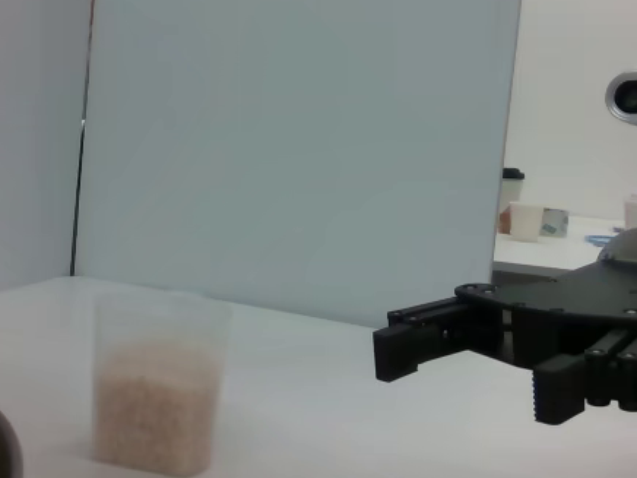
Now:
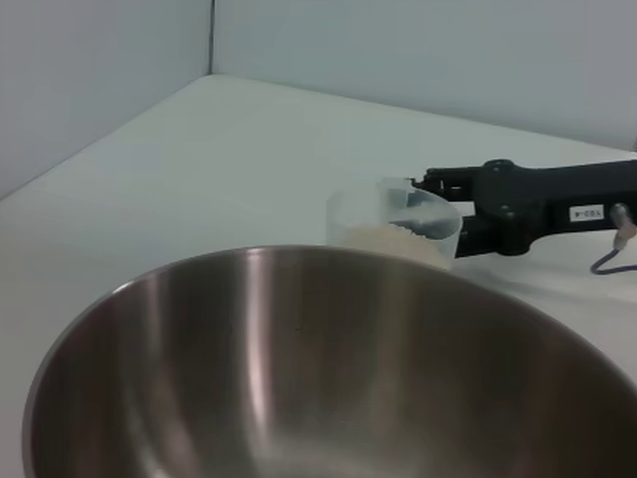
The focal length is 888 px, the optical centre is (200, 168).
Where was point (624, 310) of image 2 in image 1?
[429, 449]
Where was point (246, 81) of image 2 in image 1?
[106, 282]
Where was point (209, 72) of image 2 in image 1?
[68, 275]
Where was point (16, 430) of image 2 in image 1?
out of view
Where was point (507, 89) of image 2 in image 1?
[354, 286]
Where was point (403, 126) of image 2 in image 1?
[252, 318]
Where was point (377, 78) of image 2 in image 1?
[232, 276]
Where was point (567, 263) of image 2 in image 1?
[381, 414]
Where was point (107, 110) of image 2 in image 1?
out of view
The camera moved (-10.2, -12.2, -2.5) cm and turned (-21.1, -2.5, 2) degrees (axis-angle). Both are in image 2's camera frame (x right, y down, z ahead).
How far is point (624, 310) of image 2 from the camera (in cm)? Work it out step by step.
Same point in image 1: (429, 449)
Lens distortion: small
Corrected for the turn = (429, 449) rotated by (21.1, 2.5, -2) degrees = (464, 106)
Parallax in y = 106 − 310 = -204 px
Pixels from centre = 106 − 168 = -62 px
Depth = (focal length × move down − pixels from centre × move ahead) / parallax = (888 × (-12.2) − (-62) × (-2.5)) / (-204) = (-10833.6 − 155) / (-204) = -10988.6 / (-204) = 53.9 cm
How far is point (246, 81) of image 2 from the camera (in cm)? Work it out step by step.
Same point in image 1: (106, 282)
Lens distortion: small
Corrected for the turn = (106, 282) rotated by (21.1, 2.5, -2) degrees = (142, -47)
Parallax in y = -47 − 81 = -128 px
Pixels from centre = -47 − 168 = -215 px
Depth = (focal length × move down − pixels from centre × move ahead) / parallax = (888 × (-12.2) − (-215) × (-2.5)) / (-128) = (-10833.6 − 537.5) / (-128) = -11371.1 / (-128) = 88.8 cm
